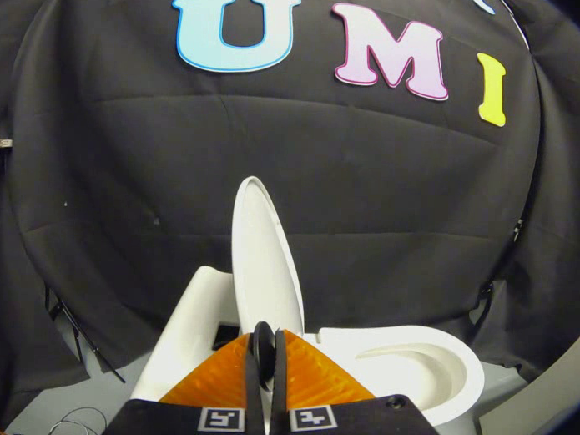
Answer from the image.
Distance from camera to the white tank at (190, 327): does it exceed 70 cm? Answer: No.
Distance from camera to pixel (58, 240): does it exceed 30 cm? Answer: Yes.
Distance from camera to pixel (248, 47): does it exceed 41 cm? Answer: Yes.
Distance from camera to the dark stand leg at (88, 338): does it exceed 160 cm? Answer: No.
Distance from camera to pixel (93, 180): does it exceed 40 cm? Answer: Yes.
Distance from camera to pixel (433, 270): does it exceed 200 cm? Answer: No.
